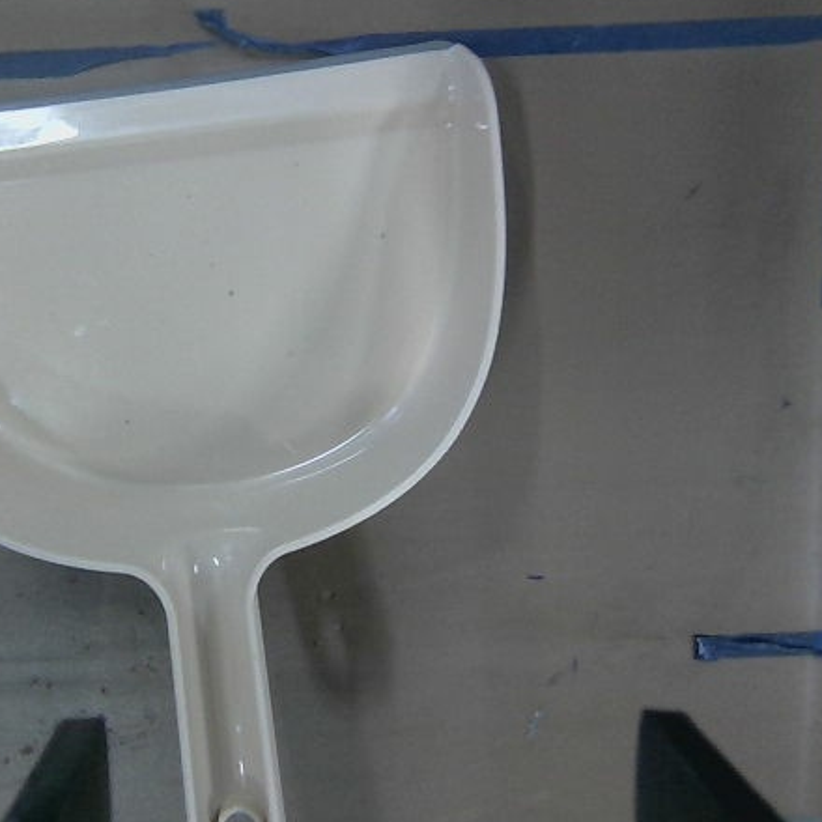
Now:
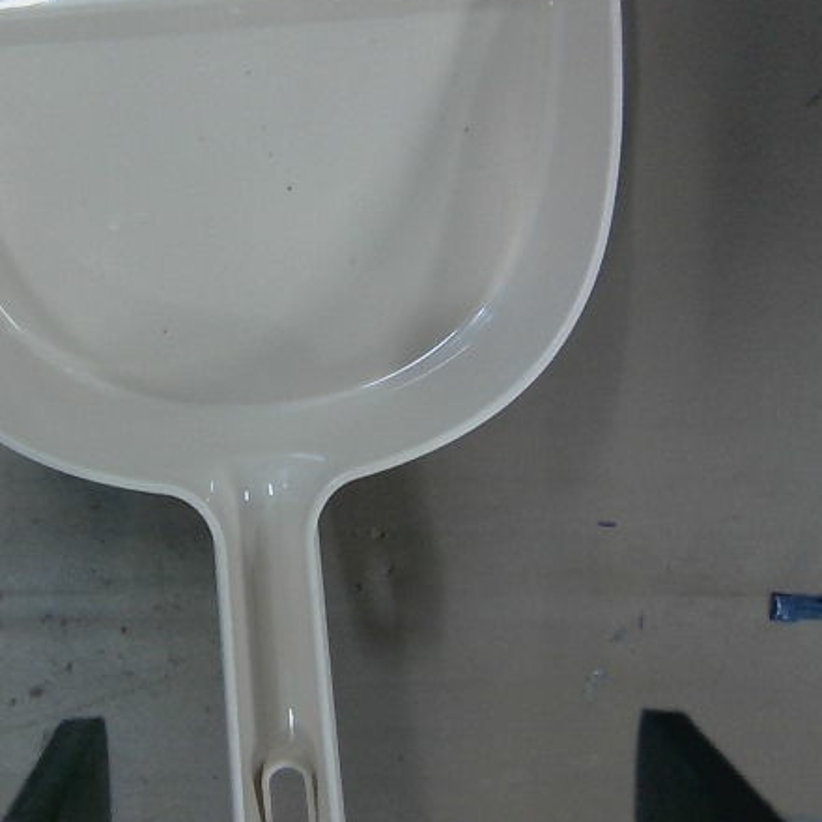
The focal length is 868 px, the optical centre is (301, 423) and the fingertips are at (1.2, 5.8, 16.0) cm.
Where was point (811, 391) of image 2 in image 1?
[713, 450]
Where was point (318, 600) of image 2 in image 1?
[260, 660]
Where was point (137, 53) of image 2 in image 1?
[92, 185]
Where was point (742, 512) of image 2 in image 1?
[659, 562]
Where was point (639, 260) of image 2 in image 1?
[547, 341]
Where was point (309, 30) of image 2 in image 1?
[241, 158]
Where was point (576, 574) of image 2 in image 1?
[511, 624]
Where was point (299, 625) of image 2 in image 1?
[245, 684]
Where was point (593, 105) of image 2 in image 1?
[484, 214]
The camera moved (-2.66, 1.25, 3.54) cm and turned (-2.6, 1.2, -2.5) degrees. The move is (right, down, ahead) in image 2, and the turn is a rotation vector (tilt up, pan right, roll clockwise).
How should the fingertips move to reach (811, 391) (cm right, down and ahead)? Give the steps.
In image 1: (713, 450)
Lens distortion: small
Corrected for the turn = (713, 450) rotated by (2.6, -1.2, 2.5) degrees = (690, 428)
Shift in x = 690 − 811 = -121 px
Pixels from centre = 690 − 301 = 389 px
Depth = (focal length × move right − pixels from centre × move ahead) / shift = (868 × (-2.66) − 389 × 3.54) / (-121) = (-2308.88 − 1377.06) / (-121) = -3685.94 / (-121) = 30.5 cm
Right of the camera = (x − centre x) × depth / focal length = (811 − 301) × 30.5 / 868 = 17.9 cm
Down from the camera = (y − centre y) × depth / focal length = (391 − 423) × 30.5 / 868 = -1.1 cm
From the fingertips = (right, down, depth) − fingertips = (17.9, -1.1, 30.5) − (1.2, 5.8, 16.0) = (16.7, -6.9, 14.5) cm
If I closed now, would that point be between the fingertips? no
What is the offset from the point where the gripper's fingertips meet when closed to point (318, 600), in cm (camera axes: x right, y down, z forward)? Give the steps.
In image 1: (260, 660)
Lens distortion: small
Corrected for the turn = (260, 660) rotated by (2.6, -1.2, 2.5) degrees = (233, 616)
Shift in x = 233 − 318 = -85 px
Pixels from centre = 233 − 301 = -68 px
Depth = (focal length × move right − pixels from centre × move ahead) / shift = (868 × (-2.66) − (-68) × 3.54) / (-85) = (-2308.88 − (-240.72)) / (-85) = -2068.16 / (-85) = 24.3 cm
Right of the camera = (x − centre x) × depth / focal length = (318 − 301) × 24.3 / 868 = 0.5 cm
Down from the camera = (y − centre y) × depth / focal length = (600 − 423) × 24.3 / 868 = 5.0 cm
From the fingertips = (right, down, depth) − fingertips = (0.5, 5.0, 24.3) − (1.2, 5.8, 16.0) = (-0.7, -0.8, 8.3) cm
If I closed now, would that point be between the fingertips? no
